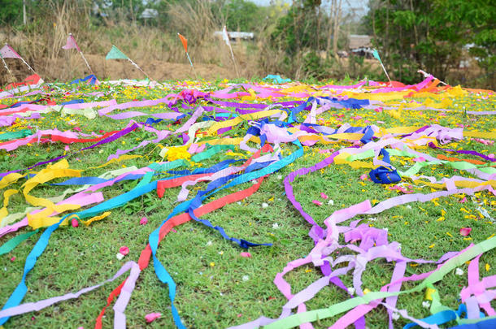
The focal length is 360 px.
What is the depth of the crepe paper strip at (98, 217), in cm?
203.3
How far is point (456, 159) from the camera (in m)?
2.758
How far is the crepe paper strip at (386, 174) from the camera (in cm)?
247.9
